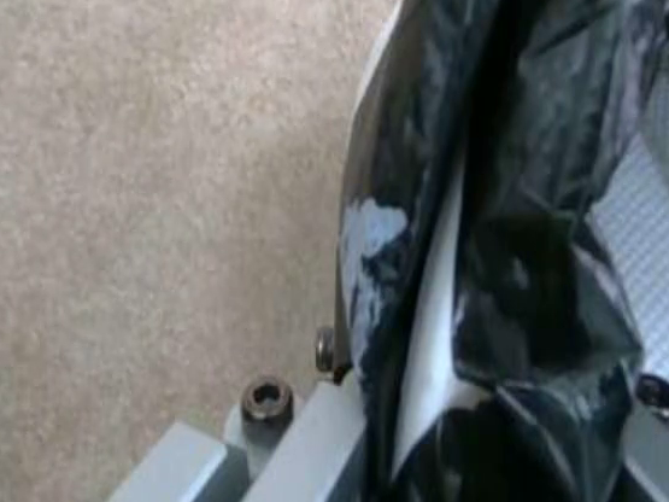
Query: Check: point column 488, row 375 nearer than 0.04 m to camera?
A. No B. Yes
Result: A.
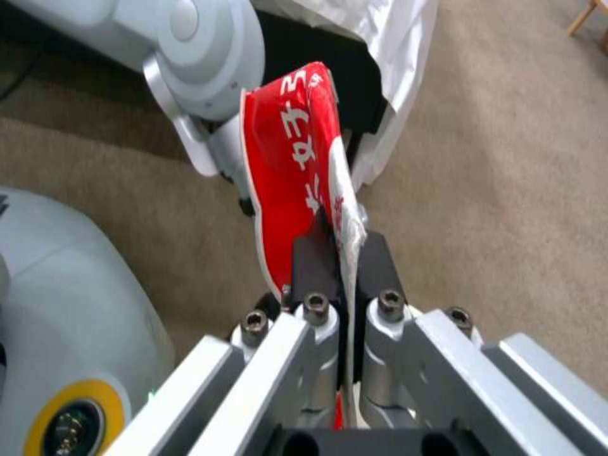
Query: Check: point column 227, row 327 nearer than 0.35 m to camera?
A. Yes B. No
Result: B.
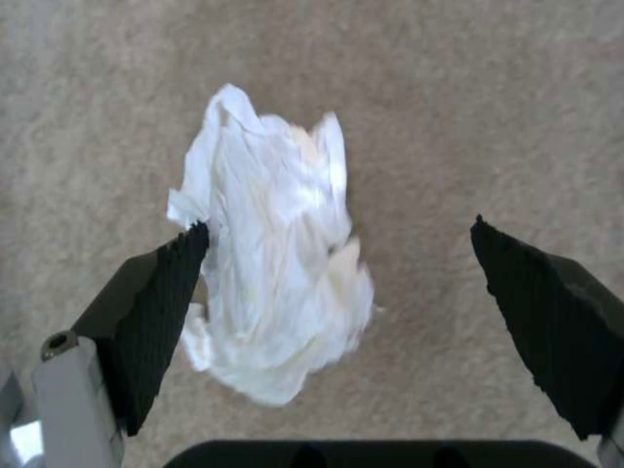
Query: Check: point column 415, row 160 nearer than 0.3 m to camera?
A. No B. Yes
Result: B.
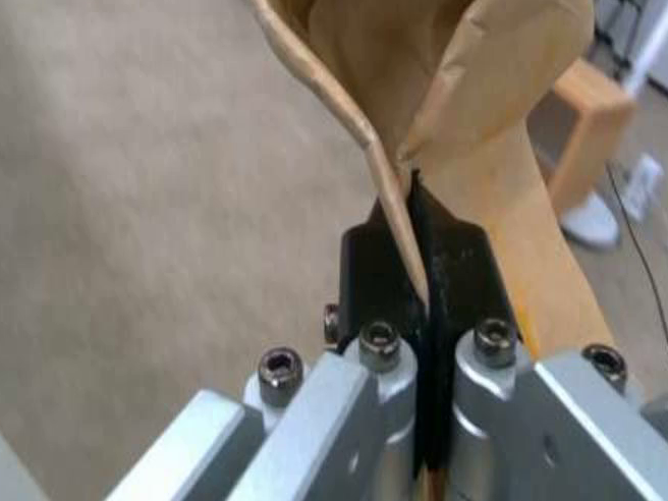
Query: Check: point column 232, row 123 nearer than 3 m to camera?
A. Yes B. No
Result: A.
